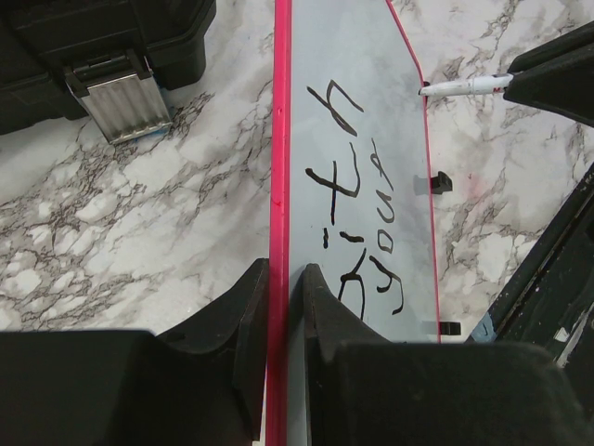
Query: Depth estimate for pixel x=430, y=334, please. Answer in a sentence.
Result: The camera sees pixel x=430, y=334 at a depth of 0.32 m.
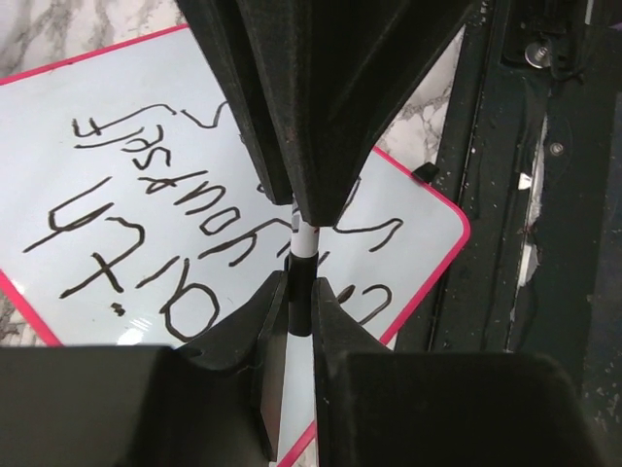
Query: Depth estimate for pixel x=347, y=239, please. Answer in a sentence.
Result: The camera sees pixel x=347, y=239 at a depth of 0.28 m.
